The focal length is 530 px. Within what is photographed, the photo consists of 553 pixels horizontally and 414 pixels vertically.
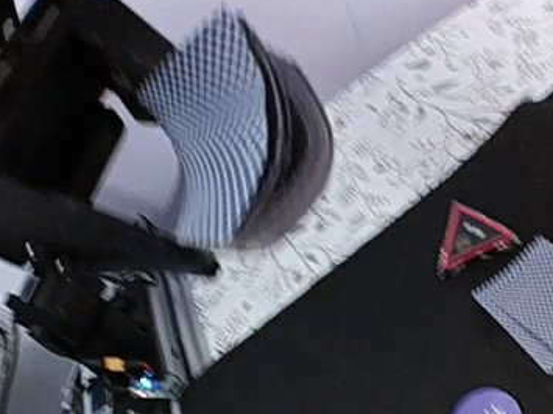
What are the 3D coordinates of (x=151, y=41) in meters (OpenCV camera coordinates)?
(-0.042, -0.056, 0.171)

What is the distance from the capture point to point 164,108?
5.91 inches

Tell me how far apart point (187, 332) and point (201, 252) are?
37.4 centimetres

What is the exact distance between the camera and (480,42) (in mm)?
548

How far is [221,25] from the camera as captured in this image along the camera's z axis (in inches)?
5.02

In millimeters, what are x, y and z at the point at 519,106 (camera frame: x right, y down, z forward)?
(222, -96, 450)

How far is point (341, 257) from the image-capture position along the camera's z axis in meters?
0.463

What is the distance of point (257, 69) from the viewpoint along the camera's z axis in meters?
0.125

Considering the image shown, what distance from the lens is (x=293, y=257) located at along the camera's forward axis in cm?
49.6

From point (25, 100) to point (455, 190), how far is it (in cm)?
36.2

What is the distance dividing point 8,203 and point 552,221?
14.11 inches

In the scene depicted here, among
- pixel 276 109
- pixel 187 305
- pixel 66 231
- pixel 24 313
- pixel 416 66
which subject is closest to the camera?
pixel 276 109

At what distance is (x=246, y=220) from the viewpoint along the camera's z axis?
124 mm

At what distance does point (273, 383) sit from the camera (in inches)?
16.39

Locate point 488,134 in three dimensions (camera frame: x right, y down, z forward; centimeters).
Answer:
(18.9, -6.8, 45.1)

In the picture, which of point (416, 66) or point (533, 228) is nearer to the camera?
point (533, 228)

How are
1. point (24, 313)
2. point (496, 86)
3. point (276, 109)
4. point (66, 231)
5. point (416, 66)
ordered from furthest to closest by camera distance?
point (416, 66)
point (496, 86)
point (24, 313)
point (66, 231)
point (276, 109)

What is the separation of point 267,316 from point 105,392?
0.674 ft

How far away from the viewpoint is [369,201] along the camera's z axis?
0.487 metres

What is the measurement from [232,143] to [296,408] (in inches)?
12.15

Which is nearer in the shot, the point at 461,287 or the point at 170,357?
the point at 461,287

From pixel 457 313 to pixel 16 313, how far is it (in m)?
0.367
